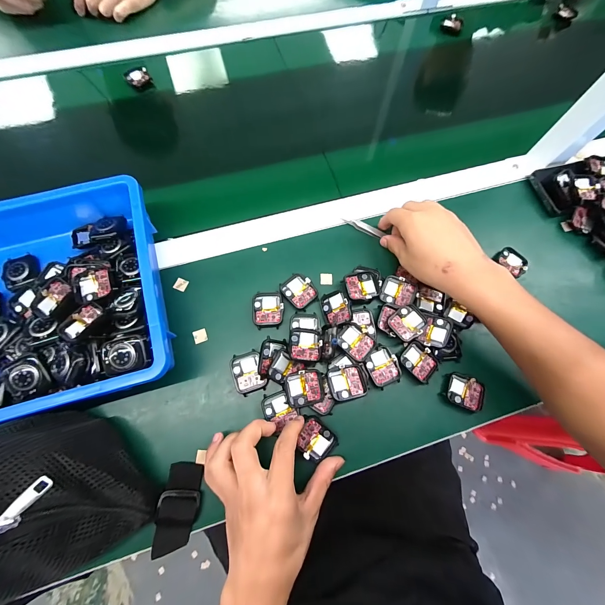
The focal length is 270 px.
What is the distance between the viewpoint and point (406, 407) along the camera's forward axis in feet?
1.036

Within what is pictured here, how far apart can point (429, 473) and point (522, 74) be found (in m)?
1.190

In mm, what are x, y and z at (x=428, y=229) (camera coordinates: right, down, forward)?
(138, -80, 298)

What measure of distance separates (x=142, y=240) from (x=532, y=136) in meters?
0.602

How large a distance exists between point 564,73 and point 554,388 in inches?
39.42

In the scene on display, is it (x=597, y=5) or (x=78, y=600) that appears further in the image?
(x=78, y=600)

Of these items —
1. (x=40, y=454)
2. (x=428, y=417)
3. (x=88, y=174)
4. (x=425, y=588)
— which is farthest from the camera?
(x=88, y=174)

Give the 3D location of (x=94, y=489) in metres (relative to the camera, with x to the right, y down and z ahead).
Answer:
(-0.185, 0.166, 0.241)

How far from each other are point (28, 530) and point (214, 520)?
0.153 metres

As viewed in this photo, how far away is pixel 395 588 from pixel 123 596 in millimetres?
907

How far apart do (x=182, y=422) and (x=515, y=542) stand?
3.918 ft

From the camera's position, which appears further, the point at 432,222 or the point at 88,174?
the point at 88,174

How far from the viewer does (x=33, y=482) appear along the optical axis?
21.7 centimetres

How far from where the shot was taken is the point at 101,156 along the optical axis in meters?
1.134

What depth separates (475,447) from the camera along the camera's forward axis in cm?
97.1

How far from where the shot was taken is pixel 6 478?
0.699 feet

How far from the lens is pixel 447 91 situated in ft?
3.448

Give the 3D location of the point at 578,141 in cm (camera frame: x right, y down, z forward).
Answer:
(38.9, -22.7, 38.3)

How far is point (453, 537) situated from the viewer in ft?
1.279

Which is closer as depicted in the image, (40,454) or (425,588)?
(40,454)

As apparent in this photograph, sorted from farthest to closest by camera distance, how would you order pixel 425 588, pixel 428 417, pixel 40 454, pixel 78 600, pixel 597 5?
pixel 78 600 → pixel 597 5 → pixel 425 588 → pixel 428 417 → pixel 40 454

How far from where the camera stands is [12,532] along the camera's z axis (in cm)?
20.1

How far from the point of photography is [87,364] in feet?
0.877
